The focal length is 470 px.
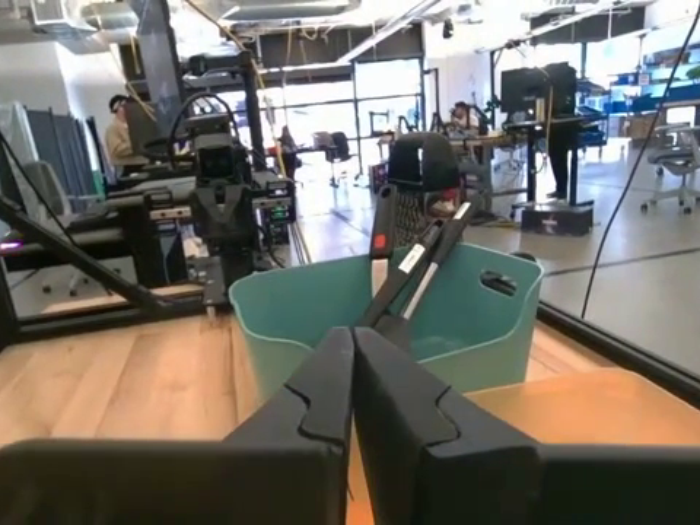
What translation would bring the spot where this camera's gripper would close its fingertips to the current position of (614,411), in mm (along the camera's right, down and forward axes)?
(197, 94, 261)

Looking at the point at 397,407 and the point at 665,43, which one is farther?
the point at 665,43

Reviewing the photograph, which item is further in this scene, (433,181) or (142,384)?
(433,181)

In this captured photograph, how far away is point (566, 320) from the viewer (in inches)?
23.13

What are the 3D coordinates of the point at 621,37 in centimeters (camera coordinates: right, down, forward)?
(281.9, -234.7, 514.8)

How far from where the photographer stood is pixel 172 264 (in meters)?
1.273

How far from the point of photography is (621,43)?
5207 millimetres

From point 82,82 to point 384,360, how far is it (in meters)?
5.728

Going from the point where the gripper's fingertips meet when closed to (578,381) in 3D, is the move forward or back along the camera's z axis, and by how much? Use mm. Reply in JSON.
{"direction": "forward", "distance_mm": 285}

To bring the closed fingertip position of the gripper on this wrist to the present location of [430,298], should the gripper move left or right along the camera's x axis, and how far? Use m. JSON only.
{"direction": "right", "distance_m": 0.093}

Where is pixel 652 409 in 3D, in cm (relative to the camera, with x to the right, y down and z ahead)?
(21.7, 10.6, 35.6)

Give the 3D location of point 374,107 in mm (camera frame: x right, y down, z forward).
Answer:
(248, -1684, 5175)

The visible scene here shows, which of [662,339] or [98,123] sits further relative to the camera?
[98,123]

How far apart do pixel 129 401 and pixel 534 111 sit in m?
4.335

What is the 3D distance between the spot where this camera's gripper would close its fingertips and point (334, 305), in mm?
431

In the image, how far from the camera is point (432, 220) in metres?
0.568

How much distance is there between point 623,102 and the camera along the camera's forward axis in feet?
16.829

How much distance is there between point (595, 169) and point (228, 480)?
5.792m

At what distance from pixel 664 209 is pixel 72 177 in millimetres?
5639

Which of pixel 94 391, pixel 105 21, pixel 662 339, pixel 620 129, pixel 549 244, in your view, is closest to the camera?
pixel 94 391

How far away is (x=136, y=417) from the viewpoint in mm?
458

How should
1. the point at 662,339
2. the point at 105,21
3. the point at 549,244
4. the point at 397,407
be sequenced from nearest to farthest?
1. the point at 397,407
2. the point at 662,339
3. the point at 549,244
4. the point at 105,21

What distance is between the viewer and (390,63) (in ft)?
16.929

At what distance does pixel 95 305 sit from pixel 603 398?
724mm

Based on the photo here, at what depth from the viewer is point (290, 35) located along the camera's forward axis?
4.994 metres

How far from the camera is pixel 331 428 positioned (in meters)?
0.061

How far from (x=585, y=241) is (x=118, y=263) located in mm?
3673
